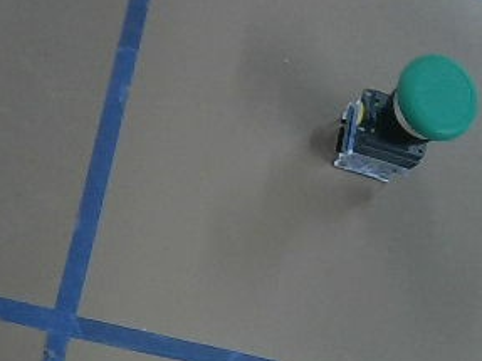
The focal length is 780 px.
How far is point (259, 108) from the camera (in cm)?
39.4
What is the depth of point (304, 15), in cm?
40.9
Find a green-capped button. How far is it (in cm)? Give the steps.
Pixel: (434, 93)
Edges: (437, 56), (437, 140)
Apparent size = 140 - 56 = 84 px
Actual size ~ 3.7 cm
Distance = focal length * actual size / apparent size = 780 * 3.7 / 84 = 34.4 cm
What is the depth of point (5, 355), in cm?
34.3
